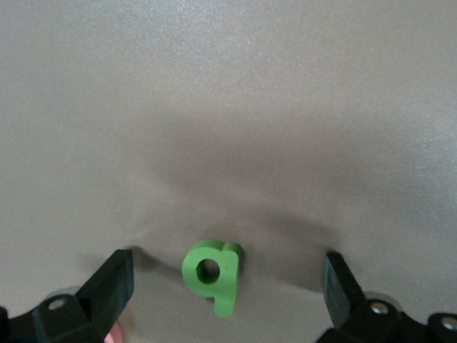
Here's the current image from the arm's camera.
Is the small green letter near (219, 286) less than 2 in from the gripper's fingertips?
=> Yes.
